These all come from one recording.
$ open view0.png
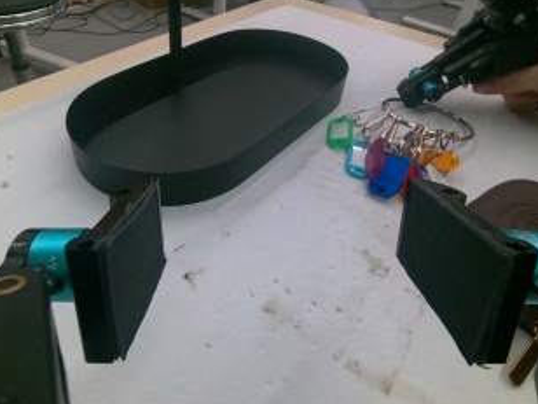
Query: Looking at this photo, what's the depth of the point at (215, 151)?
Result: 0.311 m, roughly.
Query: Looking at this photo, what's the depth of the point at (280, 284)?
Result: Roughly 0.225 m.
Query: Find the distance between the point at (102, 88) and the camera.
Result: Approximately 0.317 m.
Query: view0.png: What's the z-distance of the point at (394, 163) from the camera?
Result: About 0.303 m from the camera.
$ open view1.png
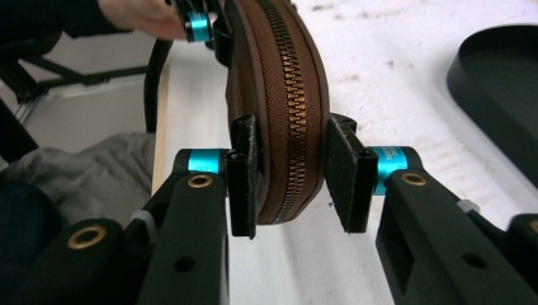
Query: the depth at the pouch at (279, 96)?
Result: 0.100 m.
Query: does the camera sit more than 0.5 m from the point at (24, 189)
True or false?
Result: false
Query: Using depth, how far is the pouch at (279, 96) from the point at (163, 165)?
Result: Straight line: 0.185 m.
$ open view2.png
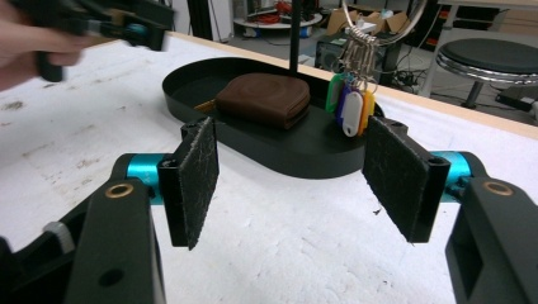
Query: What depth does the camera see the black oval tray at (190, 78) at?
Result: I'd estimate 0.424 m.
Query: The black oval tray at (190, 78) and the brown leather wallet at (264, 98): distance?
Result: Somewhere around 0.158 m.
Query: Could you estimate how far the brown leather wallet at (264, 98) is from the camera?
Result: That's 0.328 m.
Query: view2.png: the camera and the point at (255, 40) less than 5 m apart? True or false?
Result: true
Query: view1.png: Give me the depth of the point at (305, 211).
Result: 0.211 m or so.
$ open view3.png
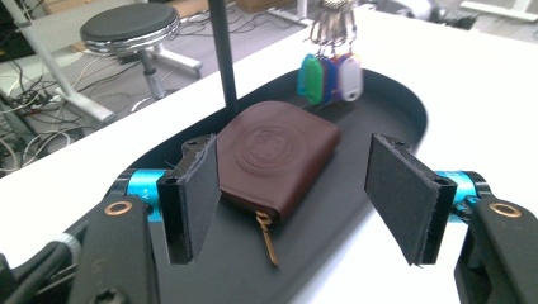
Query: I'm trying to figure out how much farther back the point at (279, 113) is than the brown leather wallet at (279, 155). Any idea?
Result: by 0.034 m
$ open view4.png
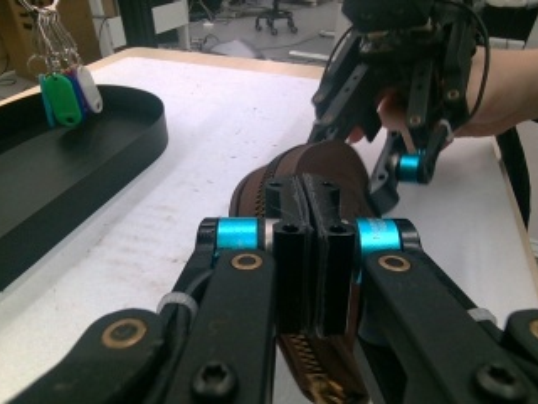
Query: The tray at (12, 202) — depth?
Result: Roughly 0.267 m.
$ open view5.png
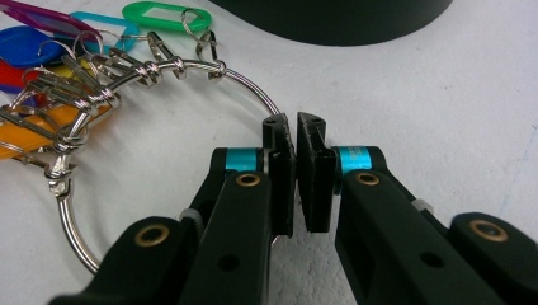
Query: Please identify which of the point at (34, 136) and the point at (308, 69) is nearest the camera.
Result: The point at (34, 136).
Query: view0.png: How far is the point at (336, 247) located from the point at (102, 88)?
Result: Close to 0.235 m.
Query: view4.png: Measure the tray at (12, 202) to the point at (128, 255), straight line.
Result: Straight line: 0.114 m.
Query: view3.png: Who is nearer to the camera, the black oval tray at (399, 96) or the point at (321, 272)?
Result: The point at (321, 272), I think.
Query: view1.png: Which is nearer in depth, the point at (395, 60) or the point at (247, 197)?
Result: That would be the point at (247, 197).
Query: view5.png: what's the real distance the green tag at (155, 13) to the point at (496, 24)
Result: 0.181 m
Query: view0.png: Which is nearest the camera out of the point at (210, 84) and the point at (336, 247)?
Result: Should be the point at (336, 247).
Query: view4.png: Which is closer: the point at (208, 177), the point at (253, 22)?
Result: The point at (208, 177), I think.
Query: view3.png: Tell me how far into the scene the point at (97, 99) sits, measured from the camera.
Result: Depth: 1.525 m.
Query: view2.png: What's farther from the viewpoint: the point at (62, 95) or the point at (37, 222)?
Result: The more distant is the point at (62, 95).
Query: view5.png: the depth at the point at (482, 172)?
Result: It's 0.107 m away.
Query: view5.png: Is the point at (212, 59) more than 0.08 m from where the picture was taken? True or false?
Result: true
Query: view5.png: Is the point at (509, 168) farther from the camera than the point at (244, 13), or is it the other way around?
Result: The point at (244, 13) is further away.
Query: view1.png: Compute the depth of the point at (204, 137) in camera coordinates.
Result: Roughly 0.268 m from the viewpoint.
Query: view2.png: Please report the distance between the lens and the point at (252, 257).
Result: Roughly 0.196 m from the viewpoint.
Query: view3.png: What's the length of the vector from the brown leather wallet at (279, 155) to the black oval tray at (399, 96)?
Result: 0.146 m or so.
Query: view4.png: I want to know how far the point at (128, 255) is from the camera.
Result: Approximately 0.227 m.
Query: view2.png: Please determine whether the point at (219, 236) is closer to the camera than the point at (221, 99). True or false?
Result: true
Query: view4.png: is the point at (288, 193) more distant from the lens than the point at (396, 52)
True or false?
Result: false
